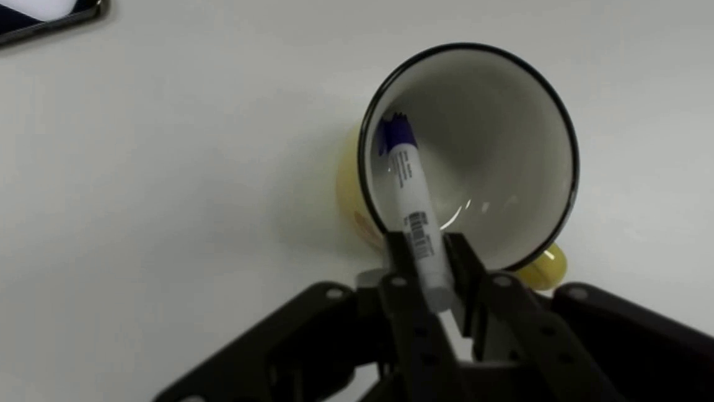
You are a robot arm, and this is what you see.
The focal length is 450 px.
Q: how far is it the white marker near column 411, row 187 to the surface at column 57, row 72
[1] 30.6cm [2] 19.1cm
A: 2
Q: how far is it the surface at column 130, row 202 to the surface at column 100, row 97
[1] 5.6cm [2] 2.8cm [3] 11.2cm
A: 1
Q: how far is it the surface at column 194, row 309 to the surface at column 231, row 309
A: 1.9cm
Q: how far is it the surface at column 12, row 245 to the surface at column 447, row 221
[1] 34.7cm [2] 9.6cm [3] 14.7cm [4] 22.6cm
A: 4
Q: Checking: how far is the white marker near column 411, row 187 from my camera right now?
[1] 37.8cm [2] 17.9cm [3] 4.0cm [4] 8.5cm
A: 2
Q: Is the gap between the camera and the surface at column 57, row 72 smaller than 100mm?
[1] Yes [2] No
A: 2
